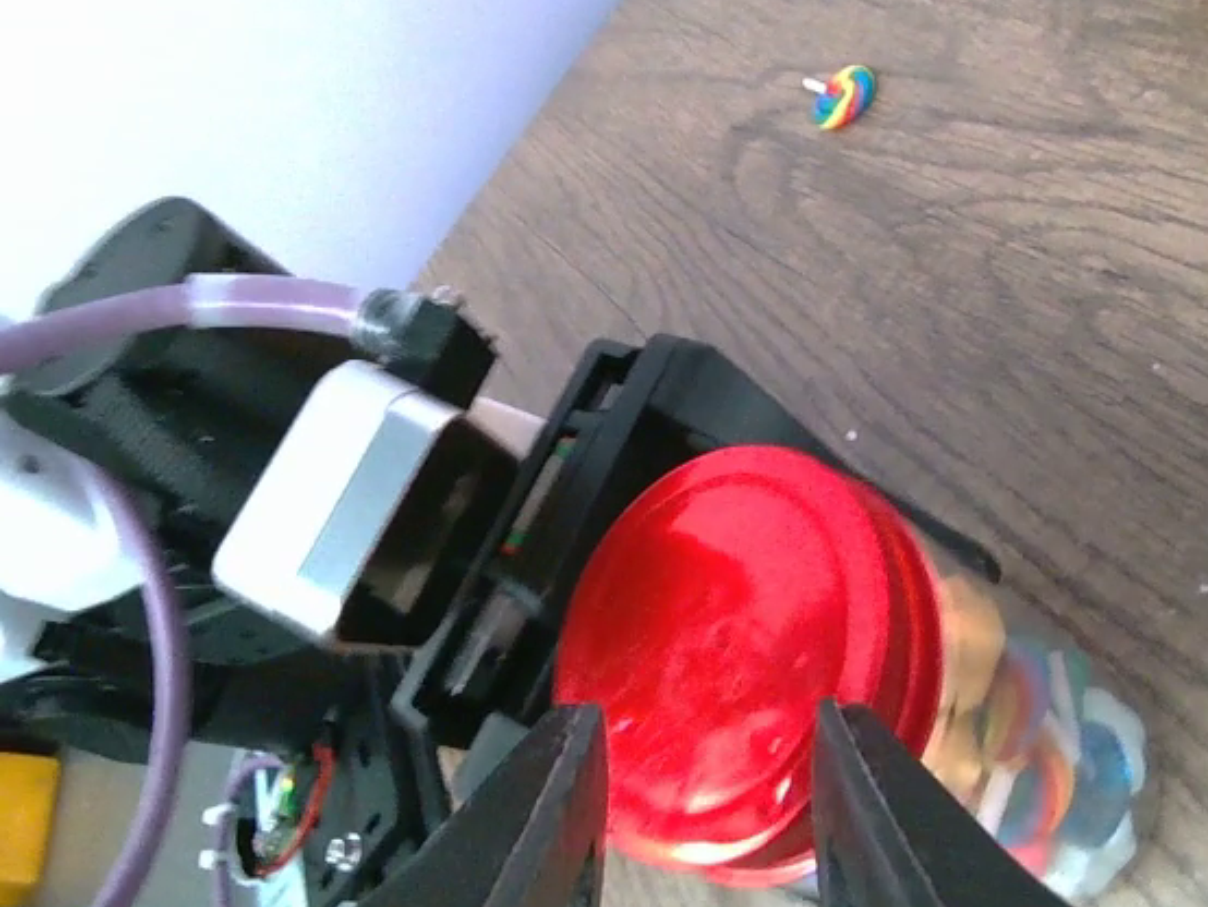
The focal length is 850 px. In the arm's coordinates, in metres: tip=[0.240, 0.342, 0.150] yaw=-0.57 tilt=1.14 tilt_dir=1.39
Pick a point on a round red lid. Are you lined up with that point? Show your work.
Round red lid: at (729, 609)
Spot straight below the gripper: (1021, 842)
Gap right in the image ~ -0.012 m
Gap up in the image ~ 0.027 m
Image right, in the arm's axes = (cos(yaw), sin(yaw)) = (cos(-0.57), sin(-0.57)) = (0.842, -0.540)
Image up, in the arm's axes = (-sin(yaw), cos(yaw)) = (0.540, 0.842)
Move = gap right * image right + gap up * image up = -0.012 * (0.842, -0.540) + 0.027 * (0.540, 0.842) = (0.004, 0.029) m
Target = tip + move = (0.240, 0.342) + (0.004, 0.029) = (0.244, 0.371) m
Distance to move = sqrt(0.004**2 + 0.029**2) = 0.029 m
Lined up (within 0.02 m)? 0.029 >= 0.02, so no
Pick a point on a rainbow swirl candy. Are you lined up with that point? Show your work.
Rainbow swirl candy: at (851, 88)
Spot straight below the gripper: (1021, 842)
Gap right in the image ~ -0.026 m
Gap up in the image ~ 0.280 m
Image right, in the arm's axes = (cos(yaw), sin(yaw)) = (cos(-0.57), sin(-0.57)) = (0.842, -0.540)
Image up, in the arm's axes = (-sin(yaw), cos(yaw)) = (0.540, 0.842)
Move = gap right * image right + gap up * image up = -0.026 * (0.842, -0.540) + 0.280 * (0.540, 0.842) = (0.129, 0.250) m
Target = tip + move = (0.240, 0.342) + (0.129, 0.250) = (0.369, 0.592) m
Distance to move = sqrt(0.129**2 + 0.250**2) = 0.281 m
Lined up (within 0.02 m)? 0.281 >= 0.02, so no
